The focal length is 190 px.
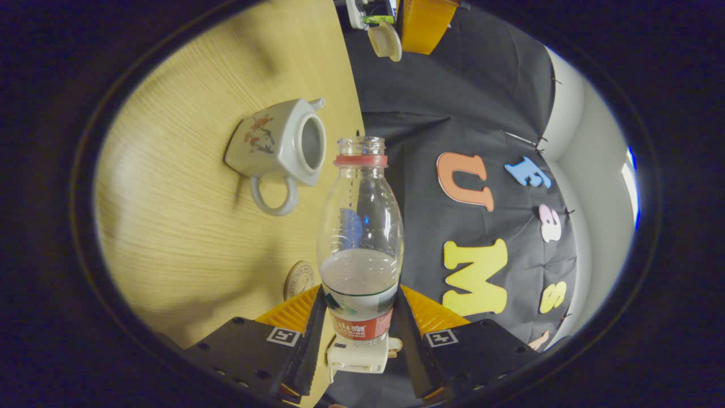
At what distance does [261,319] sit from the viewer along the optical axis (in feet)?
0.265

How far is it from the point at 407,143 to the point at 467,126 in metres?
0.296

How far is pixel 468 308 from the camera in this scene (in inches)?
18.89

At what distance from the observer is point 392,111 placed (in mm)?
640

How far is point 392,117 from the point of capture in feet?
2.097

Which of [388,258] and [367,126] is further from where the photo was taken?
[367,126]

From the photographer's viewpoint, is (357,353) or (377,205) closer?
(377,205)

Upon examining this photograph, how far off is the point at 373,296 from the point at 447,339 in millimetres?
57

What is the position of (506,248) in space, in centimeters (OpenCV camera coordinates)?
(62.0, 12.7, 59.1)

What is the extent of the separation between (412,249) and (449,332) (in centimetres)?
58.8

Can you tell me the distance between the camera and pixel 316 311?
0.327 ft

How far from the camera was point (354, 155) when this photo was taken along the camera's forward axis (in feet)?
0.310

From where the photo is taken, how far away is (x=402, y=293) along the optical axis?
0.124 meters

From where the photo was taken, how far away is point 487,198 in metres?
0.621

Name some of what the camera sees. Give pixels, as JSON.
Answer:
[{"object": "white teapot", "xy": [277, 146]}, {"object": "water bottle", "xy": [361, 238]}, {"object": "teapot lid", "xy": [385, 41]}, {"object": "round coaster", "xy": [298, 279]}]

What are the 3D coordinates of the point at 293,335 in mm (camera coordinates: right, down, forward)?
(-30, 59, 66)
